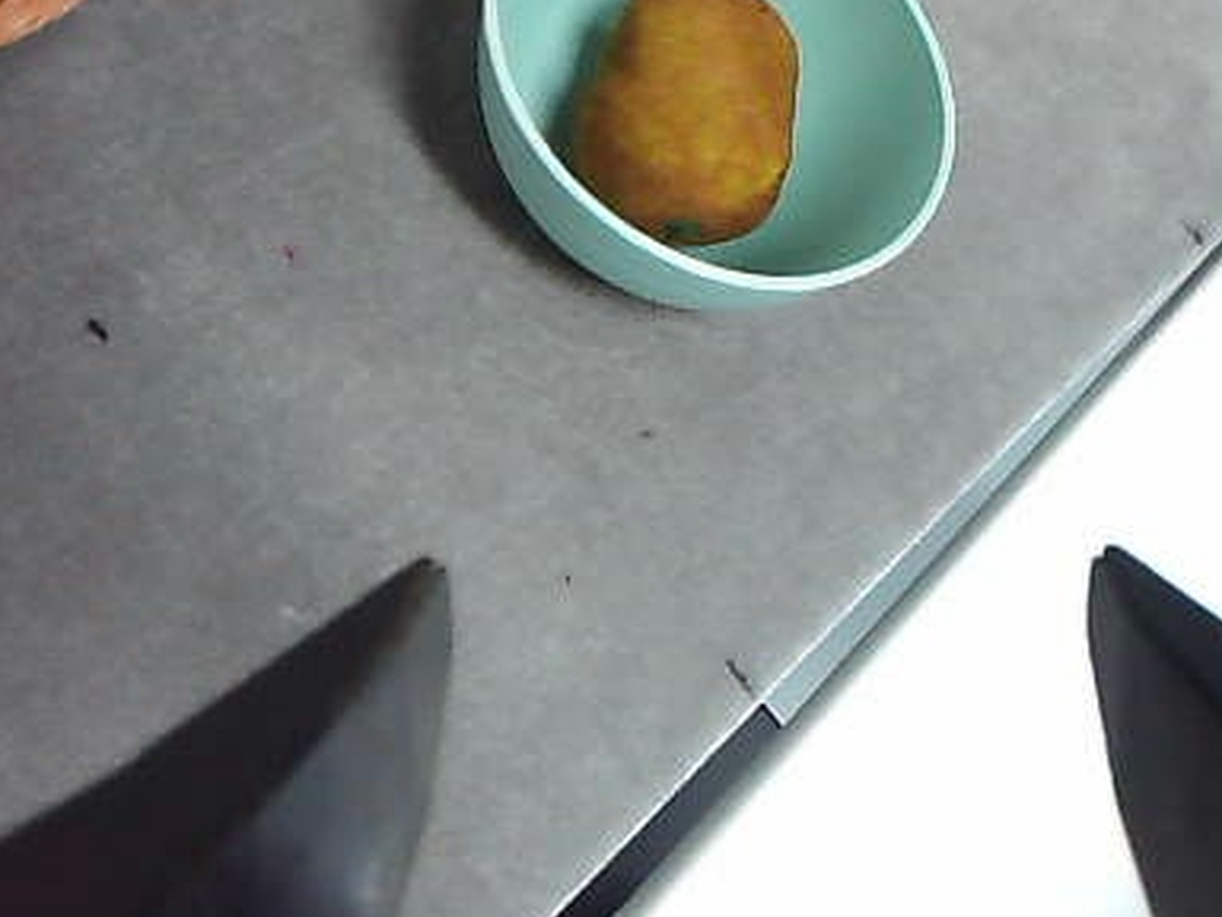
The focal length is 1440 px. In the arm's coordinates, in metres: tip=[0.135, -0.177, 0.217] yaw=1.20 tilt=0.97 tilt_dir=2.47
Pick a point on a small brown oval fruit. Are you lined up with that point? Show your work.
Small brown oval fruit: pixel (682, 125)
Going straight down, the gripper lands at: (374, 905)
Error right in the picture ≈ 0.040 m
Error up in the picture ≈ 0.160 m
Picture right, in the arm's axes = (cos(yaw), sin(yaw)) = (cos(1.20), sin(1.20)) = (0.362, 0.932)
Picture up, in the arm's axes = (-sin(yaw), cos(yaw)) = (-0.932, 0.362)
Move = error right × picture right + error up × picture up = 0.040 × (0.362, 0.932) + 0.160 × (-0.932, 0.362) = (-0.135, 0.095) m
Goal = tip + move = (0.135, -0.177) + (-0.135, 0.095) = (0.000, -0.082) m
Distance to move = √((-0.135)² + 0.095²) = 0.165 m
Lined up (within 0.02 m)? 0.165 ≥ 0.02, so no
